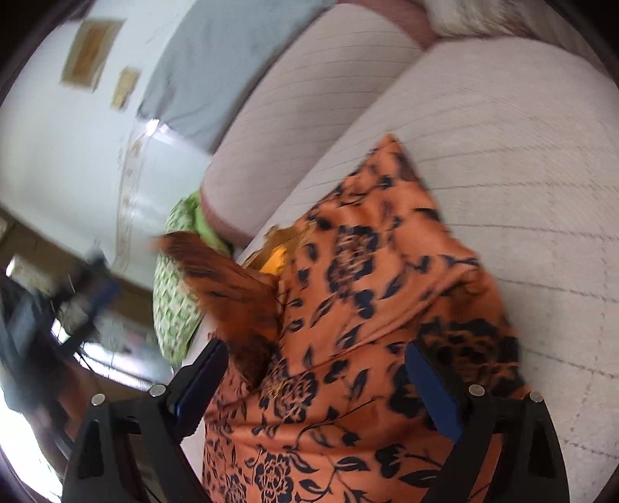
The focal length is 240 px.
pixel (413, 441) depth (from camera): 96 mm
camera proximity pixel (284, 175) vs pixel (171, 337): pixel (284, 175)
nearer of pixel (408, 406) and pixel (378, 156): pixel (408, 406)
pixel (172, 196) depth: 862 mm
